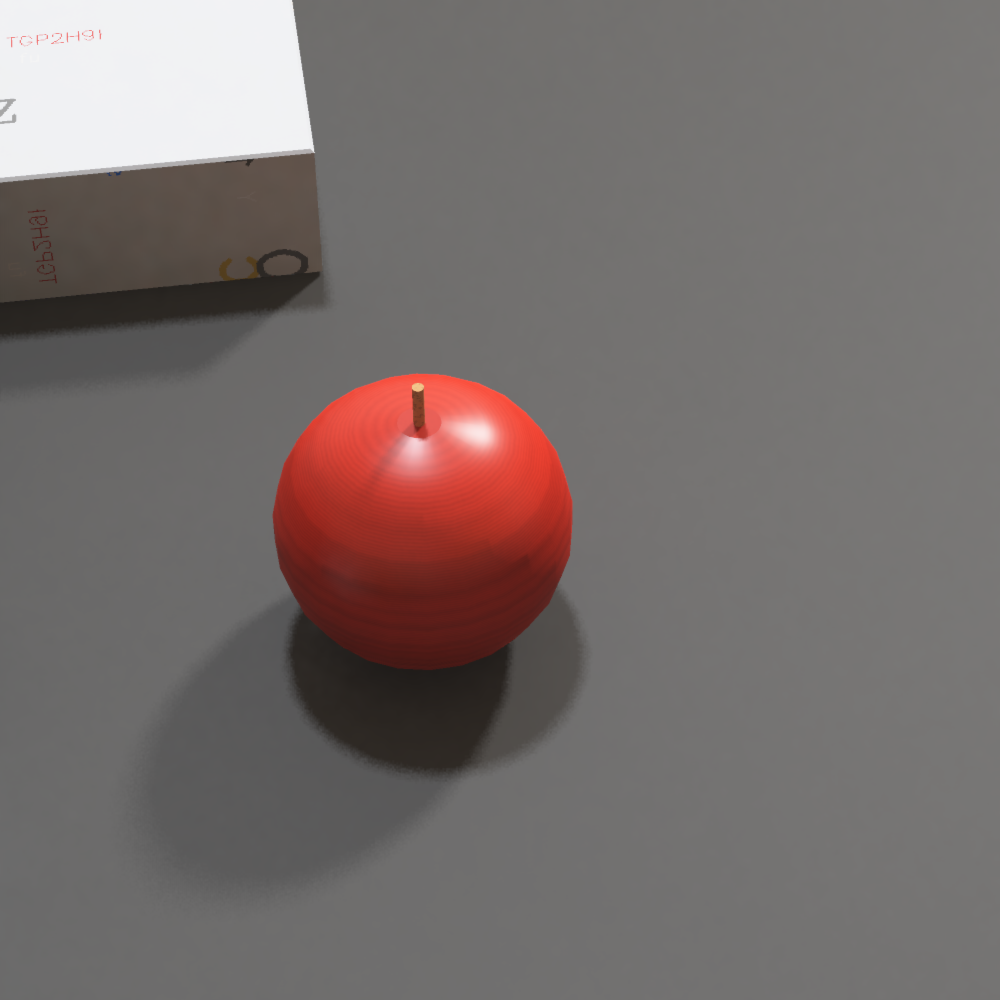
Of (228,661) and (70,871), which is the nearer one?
(70,871)

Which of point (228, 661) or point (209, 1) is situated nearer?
point (228, 661)

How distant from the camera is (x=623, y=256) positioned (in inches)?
28.97

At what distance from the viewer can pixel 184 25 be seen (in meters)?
0.74

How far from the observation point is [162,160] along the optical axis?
0.70 metres

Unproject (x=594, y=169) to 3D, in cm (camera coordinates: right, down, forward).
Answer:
(2.4, -8.6, 76.0)

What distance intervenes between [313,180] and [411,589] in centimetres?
14.7

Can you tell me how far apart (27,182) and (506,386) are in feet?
0.41

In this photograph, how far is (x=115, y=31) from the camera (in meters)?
0.74

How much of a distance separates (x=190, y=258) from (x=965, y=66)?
0.719ft

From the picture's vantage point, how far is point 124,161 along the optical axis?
2.302ft

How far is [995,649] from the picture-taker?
644 millimetres

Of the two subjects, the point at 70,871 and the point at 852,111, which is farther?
the point at 852,111

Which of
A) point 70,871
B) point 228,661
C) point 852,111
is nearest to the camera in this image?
point 70,871

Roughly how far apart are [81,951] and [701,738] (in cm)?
13.8

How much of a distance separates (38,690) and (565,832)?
12.1cm

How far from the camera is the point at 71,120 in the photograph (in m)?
0.71

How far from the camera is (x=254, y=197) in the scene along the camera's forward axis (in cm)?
71.2

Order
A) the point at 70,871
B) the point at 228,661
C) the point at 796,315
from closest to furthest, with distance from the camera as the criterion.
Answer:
the point at 70,871 → the point at 228,661 → the point at 796,315

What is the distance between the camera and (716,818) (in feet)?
2.01

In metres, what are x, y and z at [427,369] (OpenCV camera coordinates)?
(-0.017, -0.031, 0.708)

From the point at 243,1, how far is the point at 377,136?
5.2 cm

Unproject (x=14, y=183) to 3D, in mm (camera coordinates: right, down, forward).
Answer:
(-116, -75, 699)
